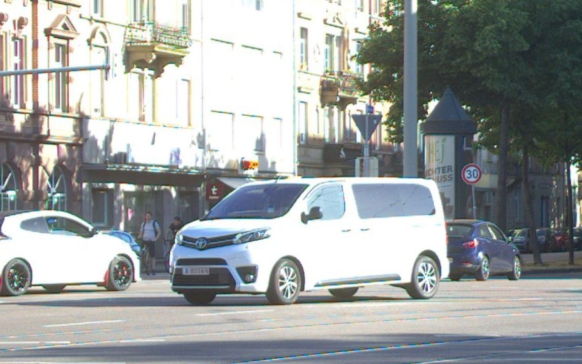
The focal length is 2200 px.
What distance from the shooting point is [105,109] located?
77.5m

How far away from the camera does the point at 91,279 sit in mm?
38176

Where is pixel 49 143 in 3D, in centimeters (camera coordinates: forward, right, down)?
(7377, -800, -128)

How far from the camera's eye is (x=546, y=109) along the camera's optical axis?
73.6 m

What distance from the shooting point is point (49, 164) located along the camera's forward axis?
73.7m

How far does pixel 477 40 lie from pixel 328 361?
4802 centimetres

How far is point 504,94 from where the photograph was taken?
70.3m

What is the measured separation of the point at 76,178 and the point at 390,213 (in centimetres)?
4356

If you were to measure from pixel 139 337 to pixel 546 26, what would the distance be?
154 ft

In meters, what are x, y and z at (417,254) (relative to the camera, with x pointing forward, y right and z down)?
(33.71, 1.93, 1.11)

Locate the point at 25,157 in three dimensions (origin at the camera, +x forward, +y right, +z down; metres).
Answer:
(72.23, -8.62, -0.78)

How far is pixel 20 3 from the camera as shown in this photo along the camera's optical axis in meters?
71.9

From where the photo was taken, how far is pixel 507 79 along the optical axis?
67498 millimetres

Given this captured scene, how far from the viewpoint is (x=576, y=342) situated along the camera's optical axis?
22736 mm

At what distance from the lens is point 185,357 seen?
66.9 ft
